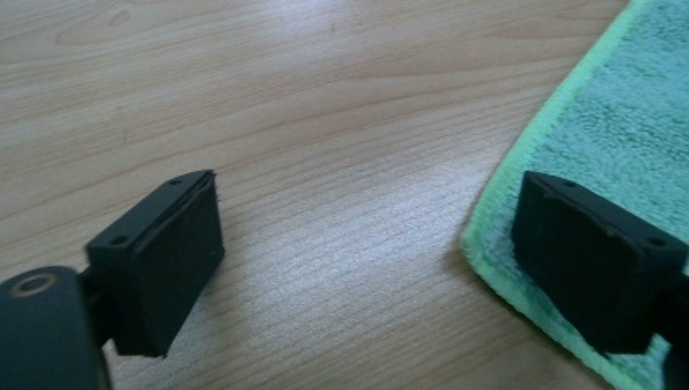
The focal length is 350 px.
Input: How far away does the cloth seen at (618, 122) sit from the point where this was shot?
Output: 12.1 cm
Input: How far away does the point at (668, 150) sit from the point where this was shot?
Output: 11.7 cm
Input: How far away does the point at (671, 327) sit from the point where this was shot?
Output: 6.1 cm
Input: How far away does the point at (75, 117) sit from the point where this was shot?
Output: 11.9 cm
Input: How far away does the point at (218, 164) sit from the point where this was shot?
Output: 11.2 cm
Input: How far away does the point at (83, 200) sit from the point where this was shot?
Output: 10.6 cm
